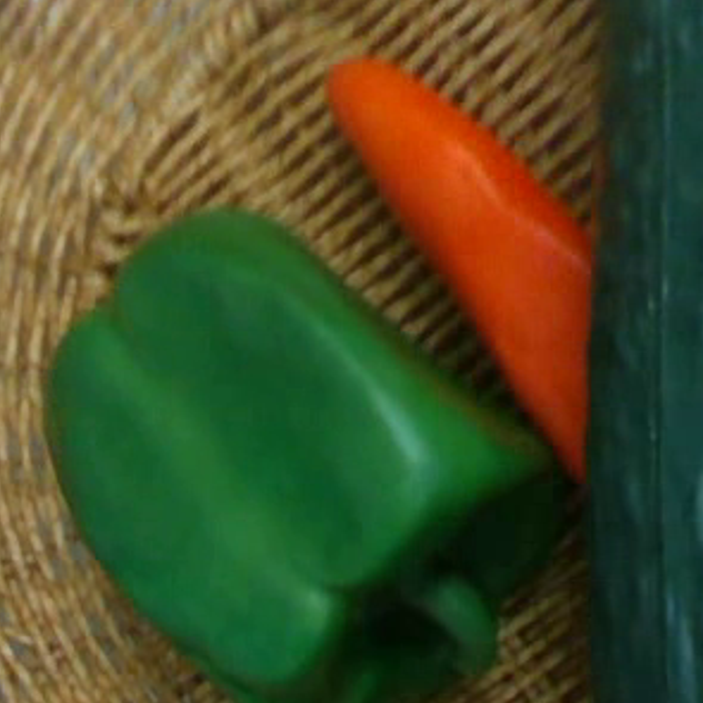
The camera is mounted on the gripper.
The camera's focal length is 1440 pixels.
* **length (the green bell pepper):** 0.091m.
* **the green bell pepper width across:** 0.061m.
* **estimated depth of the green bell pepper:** 0.224m.
